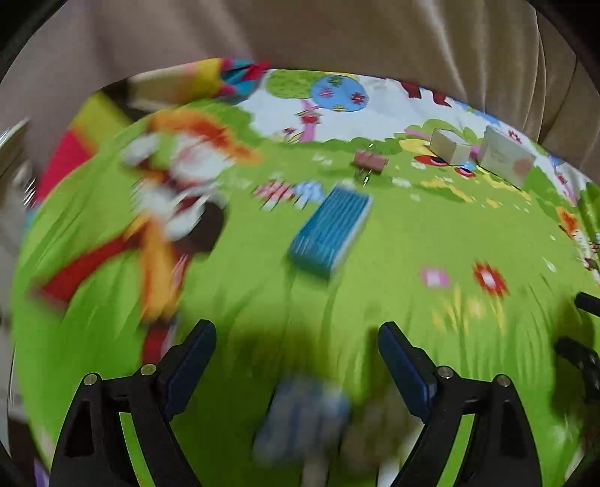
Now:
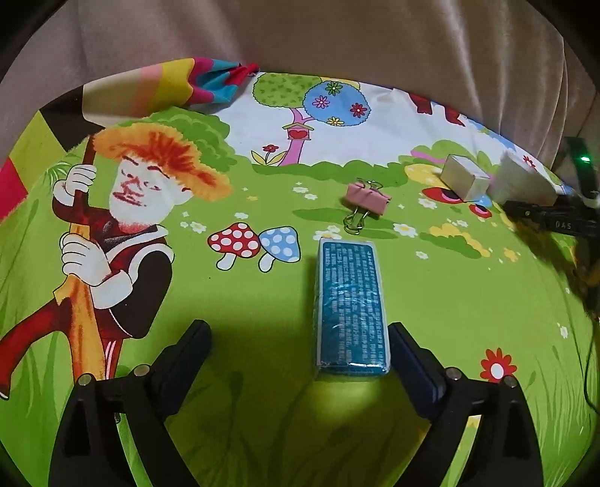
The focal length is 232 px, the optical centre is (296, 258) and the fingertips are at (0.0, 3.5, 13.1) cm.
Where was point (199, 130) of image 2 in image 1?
[230, 116]
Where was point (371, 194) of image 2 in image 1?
[373, 156]
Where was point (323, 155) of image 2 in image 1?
[332, 134]
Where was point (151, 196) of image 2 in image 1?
[203, 161]
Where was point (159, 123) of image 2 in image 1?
[198, 110]
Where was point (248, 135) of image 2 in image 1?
[268, 121]
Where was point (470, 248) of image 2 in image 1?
[455, 196]
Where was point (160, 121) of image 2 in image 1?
[198, 108]
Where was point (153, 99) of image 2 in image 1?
[190, 90]
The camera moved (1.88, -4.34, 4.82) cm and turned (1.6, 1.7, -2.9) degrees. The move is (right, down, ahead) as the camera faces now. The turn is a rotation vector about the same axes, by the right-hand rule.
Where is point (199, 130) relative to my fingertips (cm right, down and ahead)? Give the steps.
Match in image 1: (230, 116)
Lens distortion: too large to triangulate
Depth ≈ 20.2 cm
Right of the camera ≈ -10.2 cm
Down from the camera ≈ -13.6 cm
From the fingertips = (right, down, depth) - fingertips = (-10.2, -13.6, 20.2) - (0.0, 3.5, 13.1) = (-10.2, -17.1, 7.1) cm
Between the fingers? no
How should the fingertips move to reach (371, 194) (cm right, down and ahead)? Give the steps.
Match in image 1: (373, 156)
Lens distortion: too large to triangulate
Depth ≈ 16.3 cm
Right of the camera ≈ 5.7 cm
Down from the camera ≈ -4.8 cm
From the fingertips = (right, down, depth) - fingertips = (5.7, -4.8, 16.3) - (0.0, 3.5, 13.1) = (5.7, -8.3, 3.2) cm
Between the fingers? no
